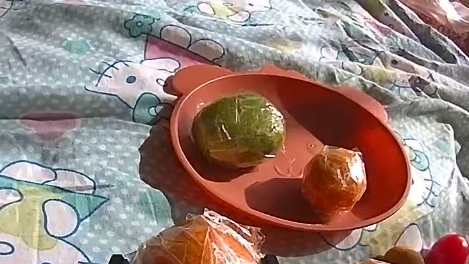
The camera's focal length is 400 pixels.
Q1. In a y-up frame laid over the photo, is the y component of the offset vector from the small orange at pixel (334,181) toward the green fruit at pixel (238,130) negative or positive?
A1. positive

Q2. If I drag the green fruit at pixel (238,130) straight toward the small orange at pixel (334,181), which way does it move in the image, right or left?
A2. right

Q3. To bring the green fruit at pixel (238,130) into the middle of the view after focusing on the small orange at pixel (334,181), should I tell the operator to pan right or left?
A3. left

